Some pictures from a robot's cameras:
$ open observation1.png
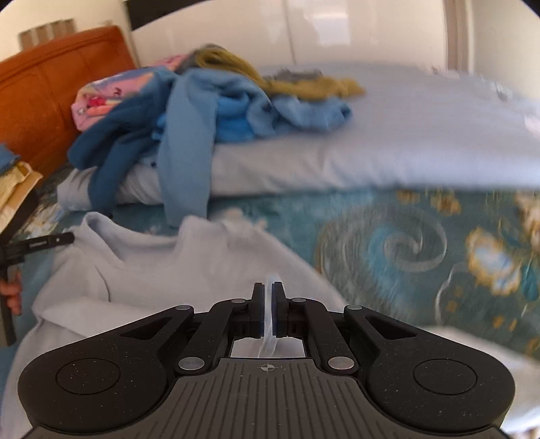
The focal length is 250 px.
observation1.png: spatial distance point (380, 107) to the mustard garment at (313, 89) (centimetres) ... 12.6
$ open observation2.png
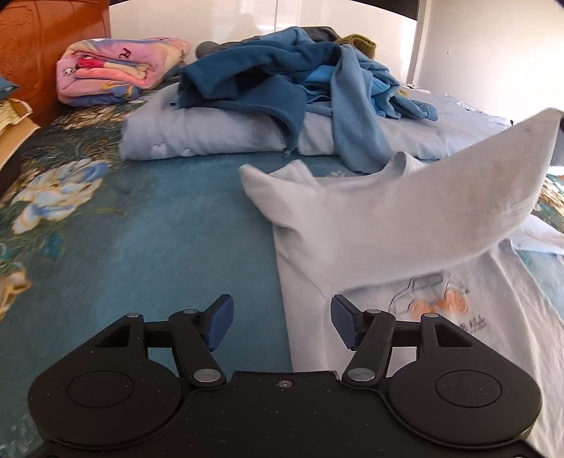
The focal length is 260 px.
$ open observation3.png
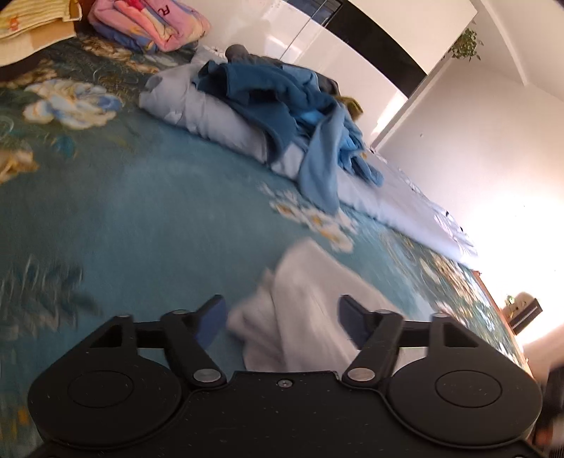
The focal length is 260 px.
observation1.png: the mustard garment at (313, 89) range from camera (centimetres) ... 38.3
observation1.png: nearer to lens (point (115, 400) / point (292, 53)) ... point (115, 400)
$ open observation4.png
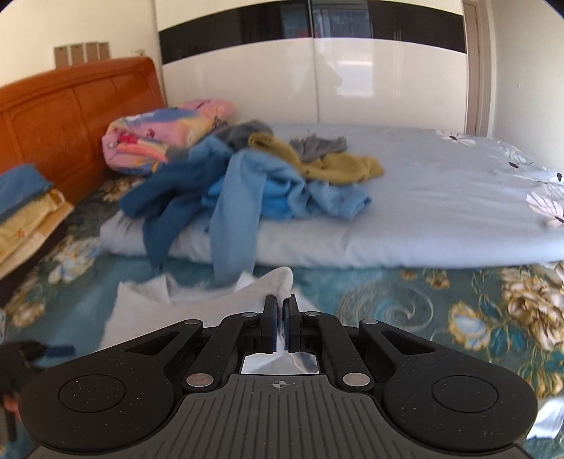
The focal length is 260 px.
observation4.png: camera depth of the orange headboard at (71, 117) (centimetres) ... 73.7
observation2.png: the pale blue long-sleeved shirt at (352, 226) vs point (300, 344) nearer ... point (300, 344)
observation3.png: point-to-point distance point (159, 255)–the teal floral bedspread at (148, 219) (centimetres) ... 4.6
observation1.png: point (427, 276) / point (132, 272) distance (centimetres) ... 31.5
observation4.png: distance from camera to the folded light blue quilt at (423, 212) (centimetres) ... 44.8
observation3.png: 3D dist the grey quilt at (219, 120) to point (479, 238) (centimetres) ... 254.9
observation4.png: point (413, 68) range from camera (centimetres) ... 122.0
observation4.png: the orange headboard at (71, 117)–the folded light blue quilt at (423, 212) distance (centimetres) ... 125.5
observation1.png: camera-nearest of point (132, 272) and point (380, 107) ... point (132, 272)
